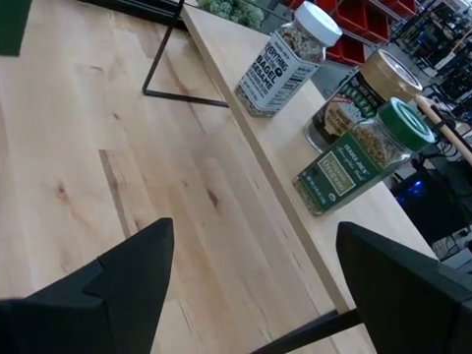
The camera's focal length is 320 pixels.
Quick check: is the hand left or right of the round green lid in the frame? Left.
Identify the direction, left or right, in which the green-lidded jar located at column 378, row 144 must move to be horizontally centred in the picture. Left.
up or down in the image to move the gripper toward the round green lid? Up.
